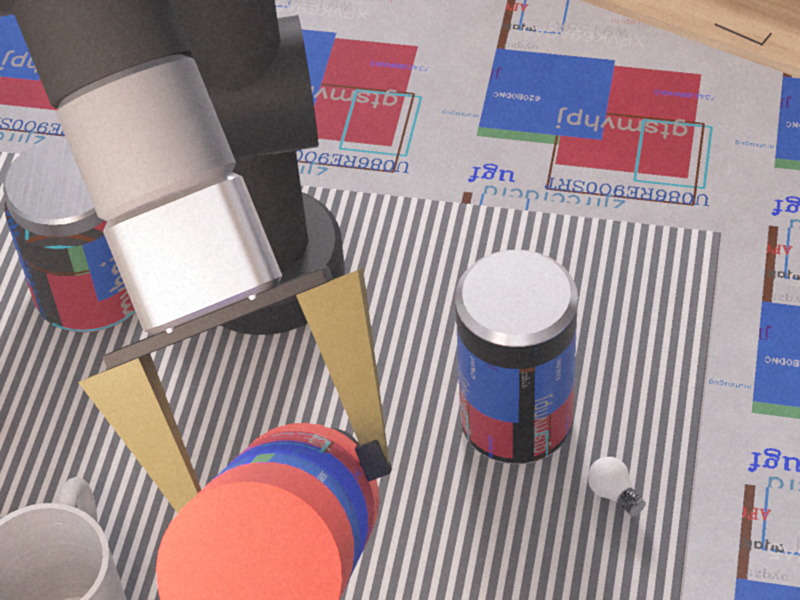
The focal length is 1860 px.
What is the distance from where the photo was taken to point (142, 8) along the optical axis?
0.683 meters

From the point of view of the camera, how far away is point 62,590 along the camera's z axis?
1022 mm

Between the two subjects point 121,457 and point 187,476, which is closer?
point 187,476

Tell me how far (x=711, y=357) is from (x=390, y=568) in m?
1.150

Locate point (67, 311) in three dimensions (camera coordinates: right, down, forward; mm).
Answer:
(-202, 7, 1128)

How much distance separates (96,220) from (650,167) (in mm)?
1331

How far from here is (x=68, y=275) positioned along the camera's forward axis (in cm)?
109.9

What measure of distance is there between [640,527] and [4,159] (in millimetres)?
500

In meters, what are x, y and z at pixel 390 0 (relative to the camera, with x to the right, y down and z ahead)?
(-0.013, -0.407, 2.522)

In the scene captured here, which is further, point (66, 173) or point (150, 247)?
point (66, 173)

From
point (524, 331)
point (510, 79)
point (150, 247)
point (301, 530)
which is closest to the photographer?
point (301, 530)

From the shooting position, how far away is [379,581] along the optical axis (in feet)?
3.383

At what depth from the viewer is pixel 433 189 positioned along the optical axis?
2.305 meters

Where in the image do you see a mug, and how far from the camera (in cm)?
(57, 551), 99.1 cm

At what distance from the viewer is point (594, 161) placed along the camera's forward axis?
7.614ft

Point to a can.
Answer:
[516, 355]

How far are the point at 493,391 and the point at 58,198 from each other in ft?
0.914

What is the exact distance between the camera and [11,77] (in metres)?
2.465

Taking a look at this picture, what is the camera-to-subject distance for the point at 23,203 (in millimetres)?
1076
